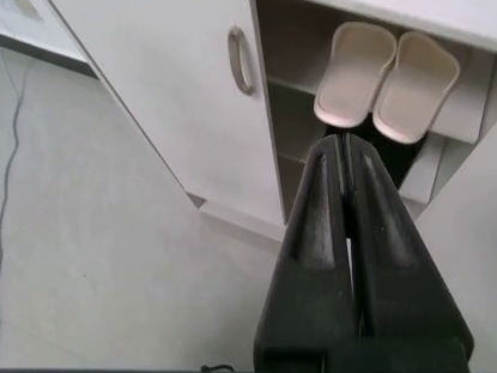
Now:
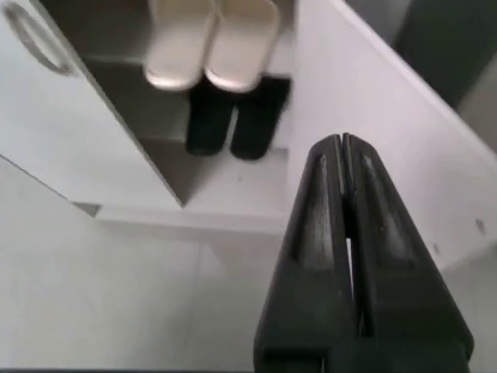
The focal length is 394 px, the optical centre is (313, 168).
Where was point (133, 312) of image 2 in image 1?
[211, 310]
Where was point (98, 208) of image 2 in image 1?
[204, 201]
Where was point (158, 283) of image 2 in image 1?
[240, 290]
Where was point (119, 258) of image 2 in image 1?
[211, 254]
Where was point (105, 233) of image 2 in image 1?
[203, 225]
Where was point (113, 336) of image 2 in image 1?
[187, 327]
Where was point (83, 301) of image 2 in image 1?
[170, 285]
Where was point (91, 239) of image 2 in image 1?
[192, 228]
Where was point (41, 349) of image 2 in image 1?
[124, 318]
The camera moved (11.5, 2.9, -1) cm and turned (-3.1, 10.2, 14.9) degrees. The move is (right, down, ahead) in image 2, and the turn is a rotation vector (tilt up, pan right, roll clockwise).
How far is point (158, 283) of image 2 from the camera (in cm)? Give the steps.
In image 1: (240, 290)
Lens distortion: small
With the camera's turn undone = (240, 290) rotated by (3.1, -10.2, -14.9) degrees = (200, 296)
Disparity in x = 200 - 158 = 42 px
Pixels from centre = 200 - 313 = -113 px
Depth = (focal length * move right - pixels from centre * move ahead) / disparity = (394 * 11.5 - (-113) * (-1)) / 42 = (4531 - 113) / 42 = 4418 / 42 = 105.2 cm
